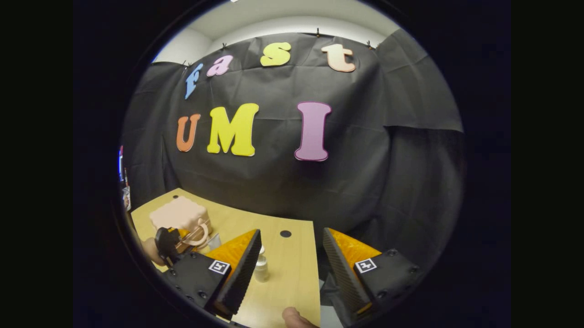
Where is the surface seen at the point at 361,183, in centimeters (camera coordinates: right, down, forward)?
(35.9, 3.2, 68.6)

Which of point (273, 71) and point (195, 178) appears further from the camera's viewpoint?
point (195, 178)

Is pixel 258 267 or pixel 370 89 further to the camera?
pixel 370 89

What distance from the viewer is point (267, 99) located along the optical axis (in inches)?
26.01

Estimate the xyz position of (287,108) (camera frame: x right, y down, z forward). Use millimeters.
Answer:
(-9, -378, 651)

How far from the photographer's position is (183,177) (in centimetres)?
88.8

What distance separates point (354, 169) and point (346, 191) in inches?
5.10

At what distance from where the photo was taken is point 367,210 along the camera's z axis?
718 millimetres

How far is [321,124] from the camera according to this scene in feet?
2.086

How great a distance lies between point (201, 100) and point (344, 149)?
3.086 ft

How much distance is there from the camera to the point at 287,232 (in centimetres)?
67.6

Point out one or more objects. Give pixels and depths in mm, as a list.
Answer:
- light wood counter [292,273]: 421 mm
- black cloth [283,182]: 744 mm

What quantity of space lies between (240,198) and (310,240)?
46.8cm

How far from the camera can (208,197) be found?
871mm

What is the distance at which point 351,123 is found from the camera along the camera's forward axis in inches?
25.20

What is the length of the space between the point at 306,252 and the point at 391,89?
38.97 inches

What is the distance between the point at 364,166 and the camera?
0.675 m

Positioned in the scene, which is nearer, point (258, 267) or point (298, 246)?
point (258, 267)
